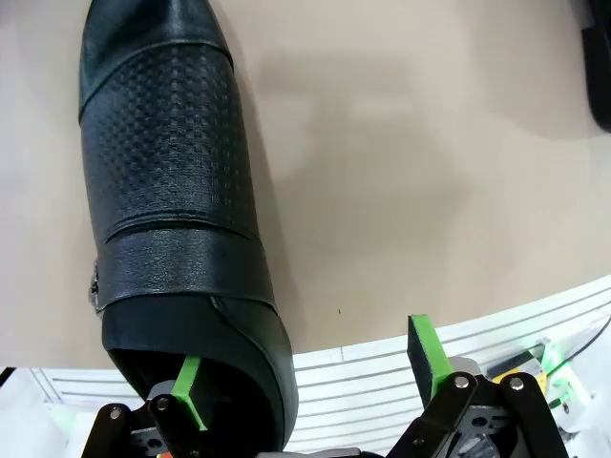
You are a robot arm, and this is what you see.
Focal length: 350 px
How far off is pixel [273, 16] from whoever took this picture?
About 0.151 m
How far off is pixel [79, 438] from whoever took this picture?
About 0.386 m
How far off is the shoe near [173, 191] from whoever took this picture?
About 0.118 m
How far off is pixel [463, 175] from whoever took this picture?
About 0.185 m
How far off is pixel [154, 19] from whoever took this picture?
About 0.119 m
